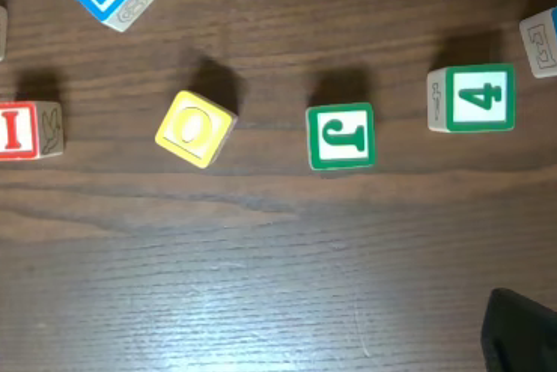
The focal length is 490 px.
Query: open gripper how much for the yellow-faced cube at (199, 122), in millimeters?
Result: 30mm
